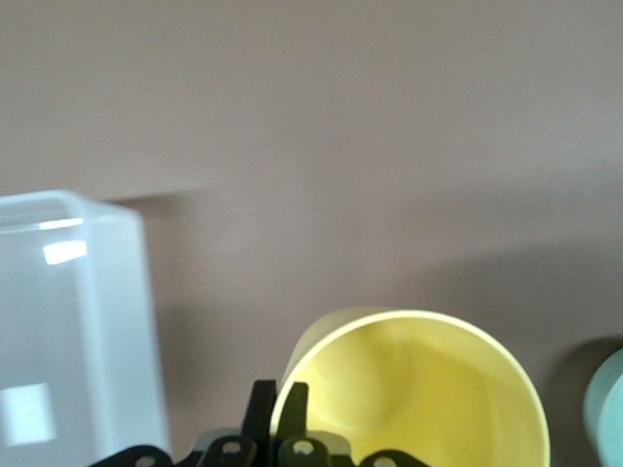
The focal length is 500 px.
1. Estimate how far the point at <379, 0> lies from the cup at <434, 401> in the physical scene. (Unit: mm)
Straight line: 282 millimetres.
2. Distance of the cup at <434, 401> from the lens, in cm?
Around 19.6 centimetres.
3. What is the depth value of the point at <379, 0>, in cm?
I'd estimate 35.5 centimetres.
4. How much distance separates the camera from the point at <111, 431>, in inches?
That's 11.6 inches.
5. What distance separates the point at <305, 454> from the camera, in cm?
It's 11.5 centimetres away.
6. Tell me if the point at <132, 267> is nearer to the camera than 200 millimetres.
Nope.
